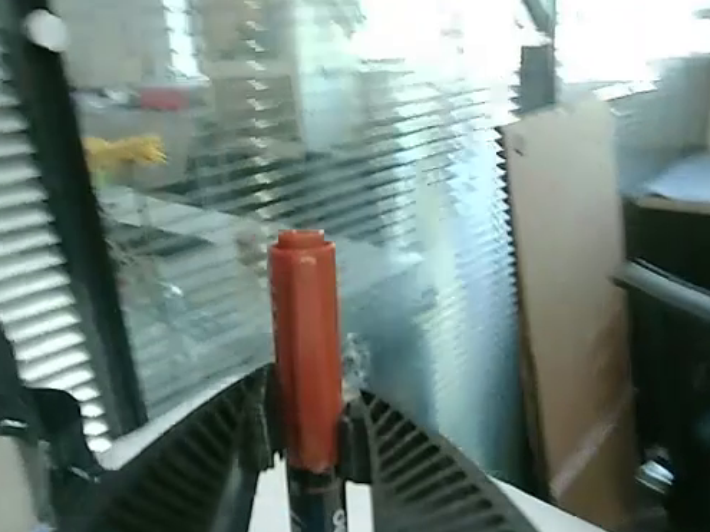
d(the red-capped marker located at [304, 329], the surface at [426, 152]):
0.945 m.
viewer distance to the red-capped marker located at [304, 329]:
0.123 m.
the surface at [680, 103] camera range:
1.537 m.
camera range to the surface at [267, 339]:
0.891 m.
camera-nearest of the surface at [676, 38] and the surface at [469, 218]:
The surface at [469, 218].
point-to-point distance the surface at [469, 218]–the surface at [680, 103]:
0.741 m.
